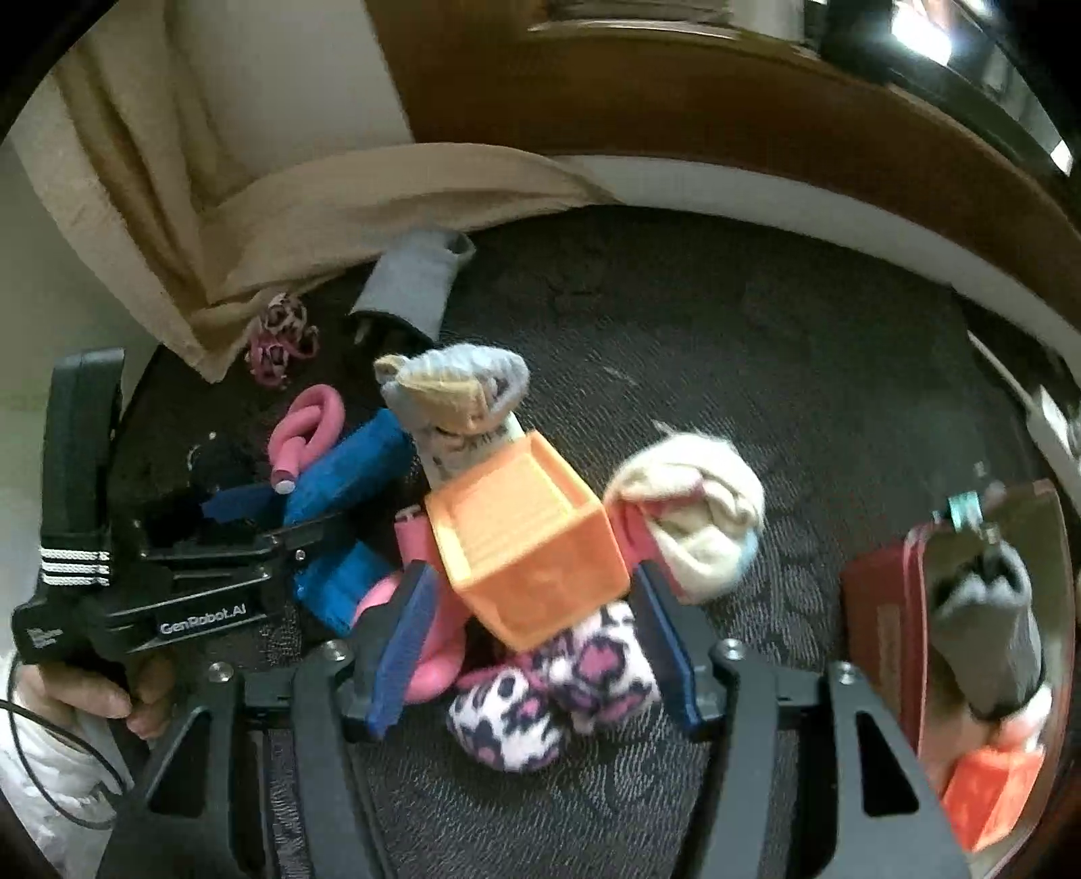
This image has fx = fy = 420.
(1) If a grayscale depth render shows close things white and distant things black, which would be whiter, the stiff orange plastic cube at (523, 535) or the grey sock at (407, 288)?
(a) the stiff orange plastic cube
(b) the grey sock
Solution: a
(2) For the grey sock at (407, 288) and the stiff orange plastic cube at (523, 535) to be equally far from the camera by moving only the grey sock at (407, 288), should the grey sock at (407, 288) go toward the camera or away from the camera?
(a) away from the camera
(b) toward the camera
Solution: b
